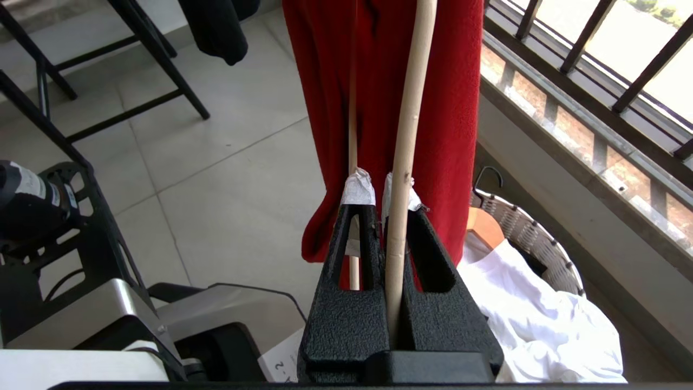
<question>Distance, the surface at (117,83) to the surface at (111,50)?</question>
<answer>13.1 cm or so.</answer>
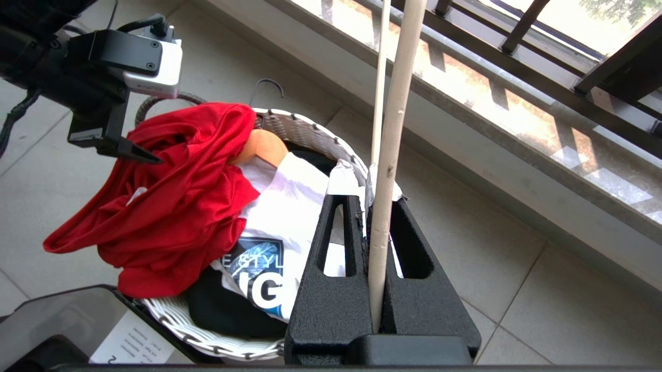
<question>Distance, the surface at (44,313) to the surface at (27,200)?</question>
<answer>48.0 cm or so.</answer>
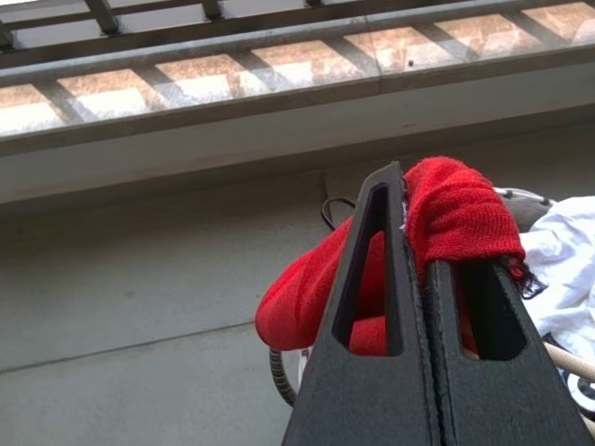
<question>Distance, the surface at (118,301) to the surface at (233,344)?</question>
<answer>20.0 cm or so.</answer>
